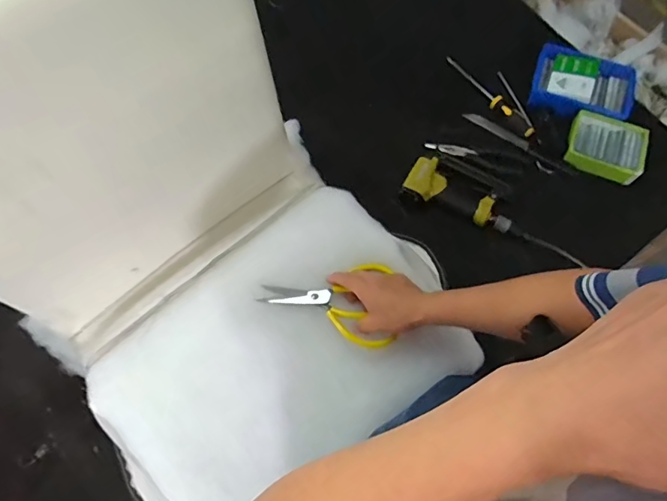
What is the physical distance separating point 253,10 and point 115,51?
0.567ft

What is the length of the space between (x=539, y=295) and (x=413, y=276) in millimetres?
252

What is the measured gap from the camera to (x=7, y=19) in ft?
1.600

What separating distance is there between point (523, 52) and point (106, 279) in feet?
3.019

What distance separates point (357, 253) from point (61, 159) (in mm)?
415

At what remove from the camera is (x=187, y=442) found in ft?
2.144

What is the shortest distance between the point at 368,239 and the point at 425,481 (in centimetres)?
55.2

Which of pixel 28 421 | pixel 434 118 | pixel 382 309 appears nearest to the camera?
pixel 382 309

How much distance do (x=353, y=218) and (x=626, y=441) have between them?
60.4 cm

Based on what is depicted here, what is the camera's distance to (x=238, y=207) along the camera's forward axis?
86.8 cm

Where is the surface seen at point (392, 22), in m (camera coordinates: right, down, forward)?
(0.131, -0.502, 1.054)

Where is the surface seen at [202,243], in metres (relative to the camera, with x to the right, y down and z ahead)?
(-0.226, -0.011, 0.856)

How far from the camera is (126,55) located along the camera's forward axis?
59.4 centimetres

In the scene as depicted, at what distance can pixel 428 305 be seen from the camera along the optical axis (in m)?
0.620

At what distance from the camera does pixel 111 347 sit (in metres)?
0.733

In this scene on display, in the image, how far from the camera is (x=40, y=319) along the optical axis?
2.395 ft

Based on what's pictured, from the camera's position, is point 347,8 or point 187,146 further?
point 347,8

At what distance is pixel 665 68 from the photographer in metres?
1.264

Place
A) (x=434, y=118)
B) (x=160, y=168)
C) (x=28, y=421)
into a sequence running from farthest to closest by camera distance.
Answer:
(x=434, y=118), (x=28, y=421), (x=160, y=168)

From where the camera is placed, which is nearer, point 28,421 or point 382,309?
point 382,309

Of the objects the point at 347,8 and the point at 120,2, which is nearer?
the point at 120,2

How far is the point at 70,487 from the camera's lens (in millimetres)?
767

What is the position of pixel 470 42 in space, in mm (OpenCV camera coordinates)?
(295, -447, 1016)
